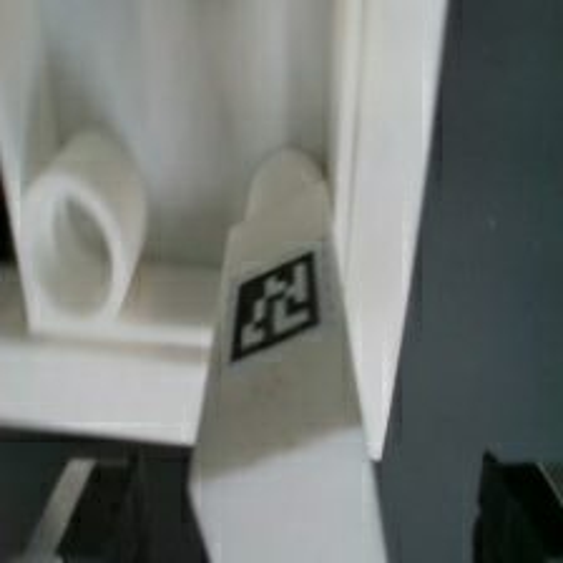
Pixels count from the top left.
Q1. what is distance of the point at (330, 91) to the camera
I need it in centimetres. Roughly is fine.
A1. 14

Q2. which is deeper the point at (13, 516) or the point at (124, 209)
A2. point at (13, 516)

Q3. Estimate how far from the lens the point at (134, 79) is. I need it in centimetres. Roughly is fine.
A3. 14

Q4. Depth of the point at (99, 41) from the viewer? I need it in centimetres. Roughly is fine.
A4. 13

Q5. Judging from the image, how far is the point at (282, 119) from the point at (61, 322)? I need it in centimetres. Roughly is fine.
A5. 8

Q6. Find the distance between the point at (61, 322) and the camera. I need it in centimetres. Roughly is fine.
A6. 13

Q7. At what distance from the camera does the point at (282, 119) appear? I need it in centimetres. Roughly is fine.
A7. 14

